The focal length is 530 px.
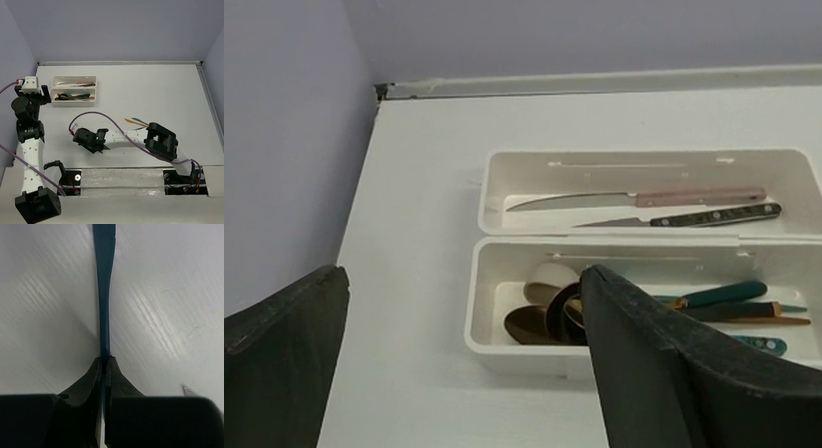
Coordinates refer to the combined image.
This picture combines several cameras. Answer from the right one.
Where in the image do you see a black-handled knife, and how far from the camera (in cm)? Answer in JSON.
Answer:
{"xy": [696, 217], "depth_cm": 48.6}

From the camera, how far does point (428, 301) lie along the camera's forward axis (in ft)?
1.51

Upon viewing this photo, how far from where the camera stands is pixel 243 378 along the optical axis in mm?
84

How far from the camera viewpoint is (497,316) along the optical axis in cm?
44.3

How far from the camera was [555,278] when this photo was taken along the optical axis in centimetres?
41.3

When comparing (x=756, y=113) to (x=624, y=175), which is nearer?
(x=624, y=175)

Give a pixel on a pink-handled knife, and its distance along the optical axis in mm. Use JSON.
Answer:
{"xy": [641, 201], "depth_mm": 501}

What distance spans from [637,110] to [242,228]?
0.41m

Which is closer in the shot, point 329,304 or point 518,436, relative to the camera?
point 329,304

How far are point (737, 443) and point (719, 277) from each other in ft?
1.32

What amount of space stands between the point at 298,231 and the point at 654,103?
395mm

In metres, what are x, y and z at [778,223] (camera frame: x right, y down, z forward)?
(0.225, -0.001, 0.487)

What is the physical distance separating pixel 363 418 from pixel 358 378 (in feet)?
0.11

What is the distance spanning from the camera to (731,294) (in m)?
0.42

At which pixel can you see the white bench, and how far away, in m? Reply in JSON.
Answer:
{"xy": [411, 423], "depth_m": 0.400}

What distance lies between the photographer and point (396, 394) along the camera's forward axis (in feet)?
1.36

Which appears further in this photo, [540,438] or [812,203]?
[812,203]

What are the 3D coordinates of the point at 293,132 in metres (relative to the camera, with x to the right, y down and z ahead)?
(-0.211, -0.084, 0.471)

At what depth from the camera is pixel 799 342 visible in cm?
41.9

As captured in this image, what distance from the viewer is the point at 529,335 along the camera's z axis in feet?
1.32
